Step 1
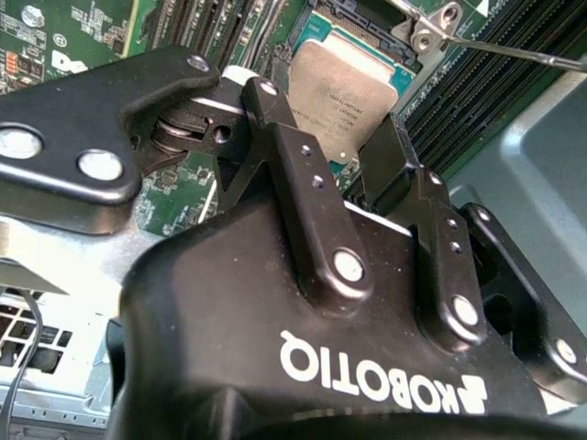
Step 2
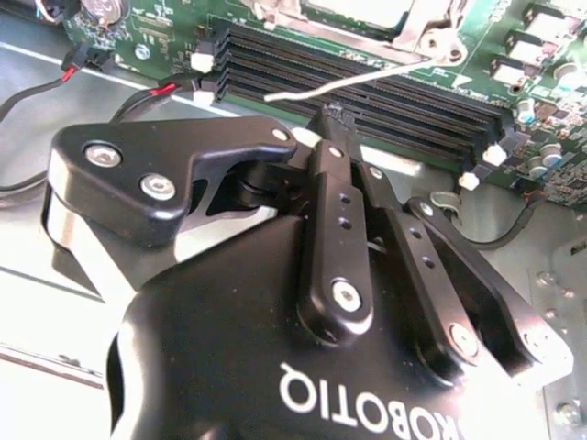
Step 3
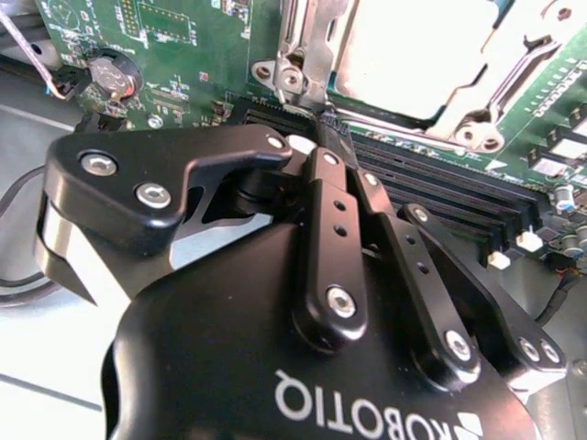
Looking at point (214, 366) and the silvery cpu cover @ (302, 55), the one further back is the silvery cpu cover @ (302, 55).
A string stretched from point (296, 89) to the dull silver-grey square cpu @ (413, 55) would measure 39 mm.
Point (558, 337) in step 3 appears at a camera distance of 183 mm.
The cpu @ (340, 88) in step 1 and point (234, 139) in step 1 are 57 mm apart.
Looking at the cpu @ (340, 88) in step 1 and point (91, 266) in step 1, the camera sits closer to point (91, 266) in step 1.
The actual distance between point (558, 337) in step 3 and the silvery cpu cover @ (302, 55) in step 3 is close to 186 mm.
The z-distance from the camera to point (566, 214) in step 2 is 203 mm.
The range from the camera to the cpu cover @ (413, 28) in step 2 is 138 mm.
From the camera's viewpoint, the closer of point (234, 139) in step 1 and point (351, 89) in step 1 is point (234, 139) in step 1.
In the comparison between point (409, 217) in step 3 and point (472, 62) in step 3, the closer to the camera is point (472, 62) in step 3.
